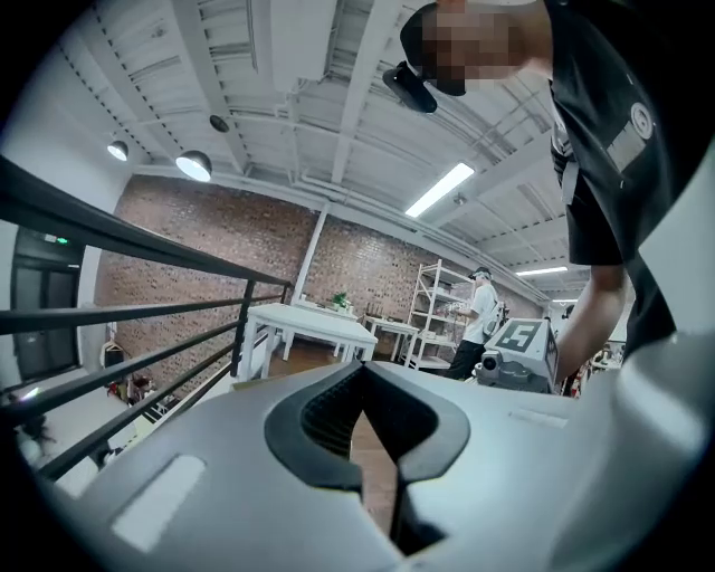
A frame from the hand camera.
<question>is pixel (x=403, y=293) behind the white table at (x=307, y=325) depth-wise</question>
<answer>yes</answer>
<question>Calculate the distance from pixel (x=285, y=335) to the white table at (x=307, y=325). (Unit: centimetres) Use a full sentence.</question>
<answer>The Euclidean distance from pixel (x=285, y=335) to the white table at (x=307, y=325) measures 186.3 centimetres.</answer>
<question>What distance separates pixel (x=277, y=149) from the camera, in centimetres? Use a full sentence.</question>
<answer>The estimated depth of pixel (x=277, y=149) from the camera is 208.9 centimetres.</answer>
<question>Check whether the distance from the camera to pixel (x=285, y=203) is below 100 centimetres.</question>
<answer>no</answer>
